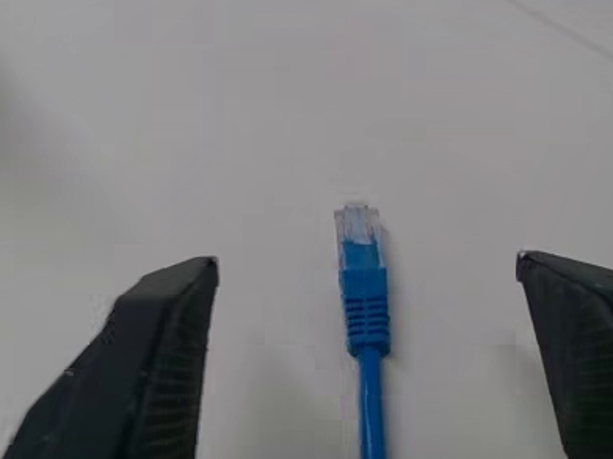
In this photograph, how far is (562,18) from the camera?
239 mm

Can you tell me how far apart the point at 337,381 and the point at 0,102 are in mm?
156

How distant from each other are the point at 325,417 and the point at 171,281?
6.5 cm

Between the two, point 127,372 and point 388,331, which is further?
point 388,331

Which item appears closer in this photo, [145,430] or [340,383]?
[145,430]

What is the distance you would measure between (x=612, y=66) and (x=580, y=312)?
17.4cm

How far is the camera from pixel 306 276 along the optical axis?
16.0 centimetres

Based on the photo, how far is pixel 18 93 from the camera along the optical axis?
216 mm

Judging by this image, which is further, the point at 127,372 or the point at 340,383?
the point at 340,383

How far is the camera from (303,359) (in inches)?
5.71

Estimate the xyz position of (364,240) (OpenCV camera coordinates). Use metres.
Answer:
(0.015, 0.003, 0.162)

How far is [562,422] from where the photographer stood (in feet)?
0.28

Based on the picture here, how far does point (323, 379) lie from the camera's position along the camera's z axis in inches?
5.59

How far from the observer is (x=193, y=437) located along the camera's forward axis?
0.08 m

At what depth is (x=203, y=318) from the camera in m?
0.09

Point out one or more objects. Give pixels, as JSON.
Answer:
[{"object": "blue ethernet cable", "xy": [366, 376]}]

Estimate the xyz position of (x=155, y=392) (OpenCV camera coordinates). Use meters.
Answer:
(-0.016, 0.017, 0.066)

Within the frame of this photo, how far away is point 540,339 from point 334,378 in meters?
0.06
